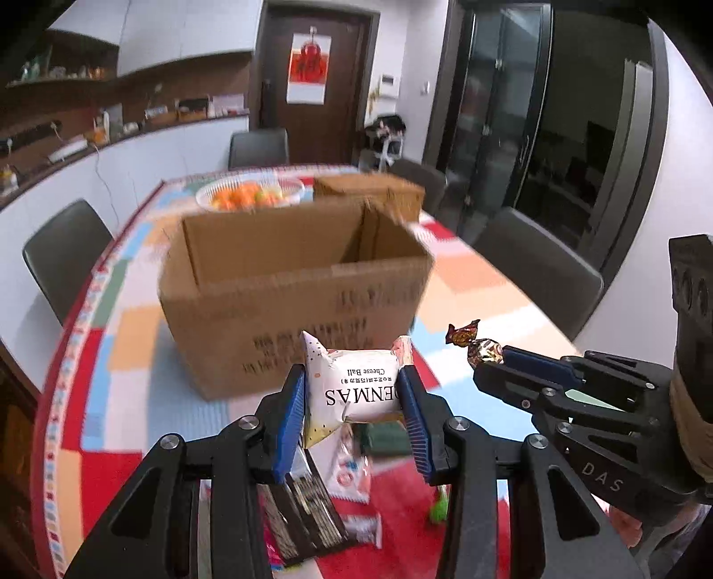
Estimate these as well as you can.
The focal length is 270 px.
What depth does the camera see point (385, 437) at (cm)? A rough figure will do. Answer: I'd say 23 centimetres.
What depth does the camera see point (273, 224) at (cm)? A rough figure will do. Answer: I'd say 30 centimetres.
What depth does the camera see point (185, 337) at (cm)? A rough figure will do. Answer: I'd say 18 centimetres.
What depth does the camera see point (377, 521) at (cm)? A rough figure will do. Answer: I'd say 18 centimetres.
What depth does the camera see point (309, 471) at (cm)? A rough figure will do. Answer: I'd say 19 centimetres.
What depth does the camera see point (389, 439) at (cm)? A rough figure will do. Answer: I'd say 23 centimetres.
